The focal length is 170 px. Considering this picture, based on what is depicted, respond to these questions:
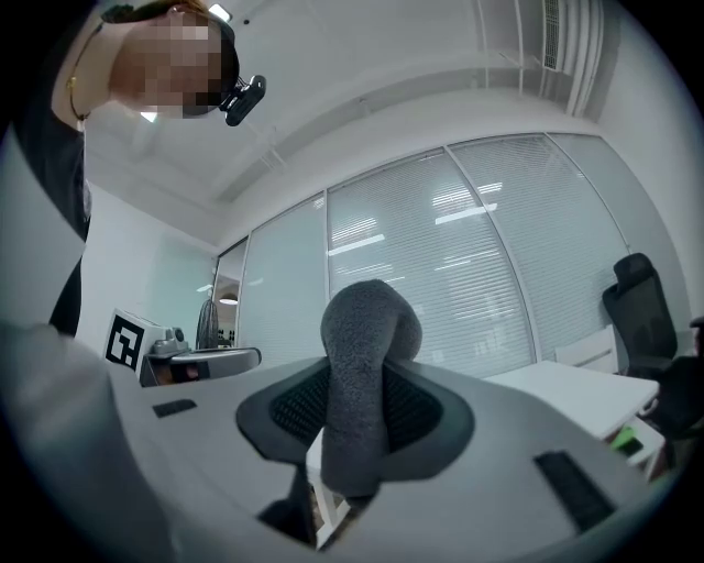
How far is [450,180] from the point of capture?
91.0 centimetres

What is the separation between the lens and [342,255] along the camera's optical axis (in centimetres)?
107.3

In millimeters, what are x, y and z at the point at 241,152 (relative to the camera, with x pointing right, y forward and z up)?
(-1534, 1577, 1644)

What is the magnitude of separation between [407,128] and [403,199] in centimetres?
89.9

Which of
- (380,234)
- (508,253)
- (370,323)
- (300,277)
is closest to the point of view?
(370,323)

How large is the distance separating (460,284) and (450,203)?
1.624 ft

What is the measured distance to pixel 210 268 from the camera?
6.079 ft

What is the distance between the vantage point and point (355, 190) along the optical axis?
1212 mm

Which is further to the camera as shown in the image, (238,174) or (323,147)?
(238,174)

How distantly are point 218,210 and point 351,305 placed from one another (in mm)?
3187

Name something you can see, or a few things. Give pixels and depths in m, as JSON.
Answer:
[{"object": "grey cloth", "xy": [369, 320], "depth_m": 0.091}]

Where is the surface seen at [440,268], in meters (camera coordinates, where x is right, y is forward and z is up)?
(0.426, 0.809, 0.047)

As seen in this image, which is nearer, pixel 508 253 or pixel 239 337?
pixel 508 253

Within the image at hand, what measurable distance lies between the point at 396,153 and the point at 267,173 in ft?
6.450

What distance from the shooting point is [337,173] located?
1337 mm

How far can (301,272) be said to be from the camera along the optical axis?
1.167 m

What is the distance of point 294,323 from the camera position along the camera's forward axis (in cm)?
106.6

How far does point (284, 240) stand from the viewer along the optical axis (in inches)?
53.63
